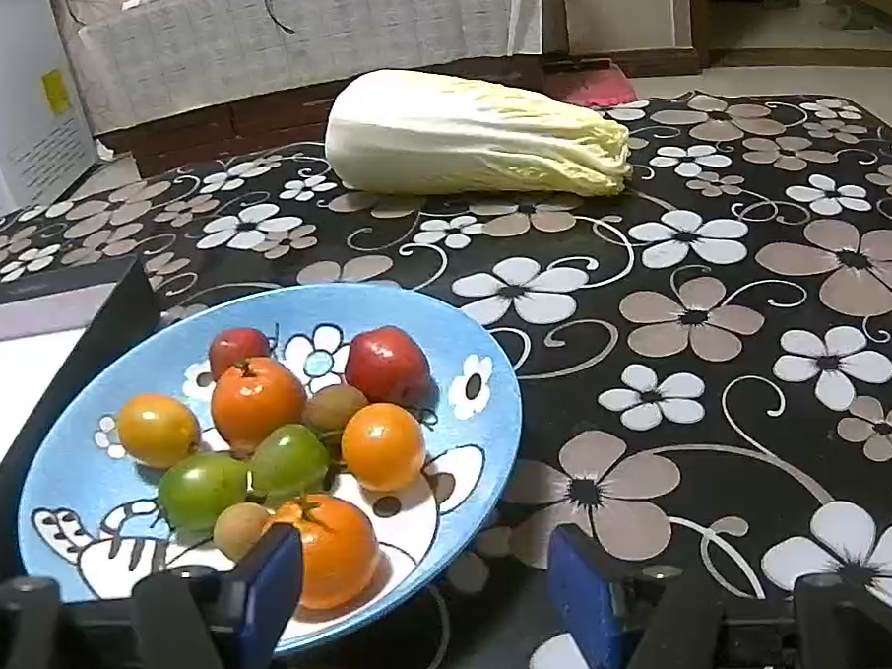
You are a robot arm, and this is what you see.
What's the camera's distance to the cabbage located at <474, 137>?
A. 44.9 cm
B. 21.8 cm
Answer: A.
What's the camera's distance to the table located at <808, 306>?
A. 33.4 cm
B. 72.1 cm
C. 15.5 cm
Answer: A.
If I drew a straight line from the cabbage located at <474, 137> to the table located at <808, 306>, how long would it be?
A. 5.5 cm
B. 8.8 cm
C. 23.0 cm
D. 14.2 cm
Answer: C.
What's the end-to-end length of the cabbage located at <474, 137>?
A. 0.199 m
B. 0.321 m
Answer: A.
